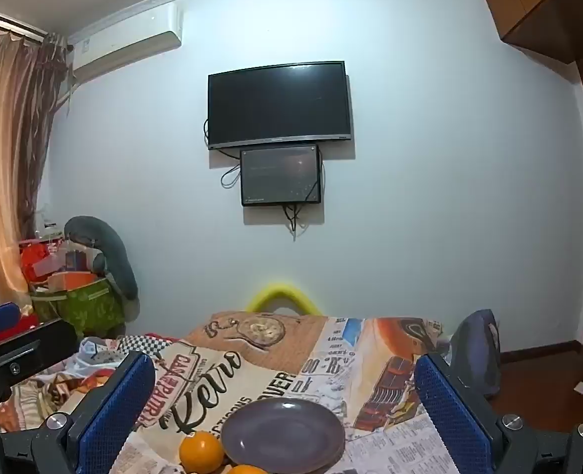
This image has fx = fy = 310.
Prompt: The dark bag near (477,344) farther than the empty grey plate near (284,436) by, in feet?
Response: ~2.8 feet

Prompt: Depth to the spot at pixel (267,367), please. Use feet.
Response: ~2.2 feet

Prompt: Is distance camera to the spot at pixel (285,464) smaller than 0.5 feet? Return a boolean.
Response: False

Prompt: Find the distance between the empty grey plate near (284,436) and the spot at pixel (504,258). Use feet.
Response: ~5.3 feet

